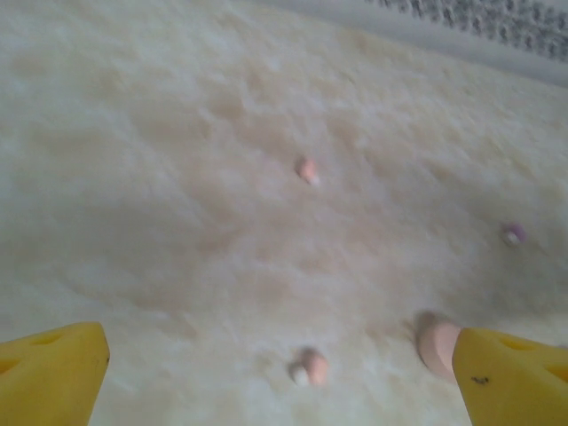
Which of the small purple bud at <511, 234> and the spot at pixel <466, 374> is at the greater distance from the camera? The small purple bud at <511, 234>
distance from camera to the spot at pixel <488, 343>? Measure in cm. 8.0 centimeters
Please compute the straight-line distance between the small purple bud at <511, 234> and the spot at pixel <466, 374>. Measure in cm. 37.5 centimeters
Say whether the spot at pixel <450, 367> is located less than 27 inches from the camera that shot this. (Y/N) Y
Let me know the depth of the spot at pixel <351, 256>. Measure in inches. 12.5 inches
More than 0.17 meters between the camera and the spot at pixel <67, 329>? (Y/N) N
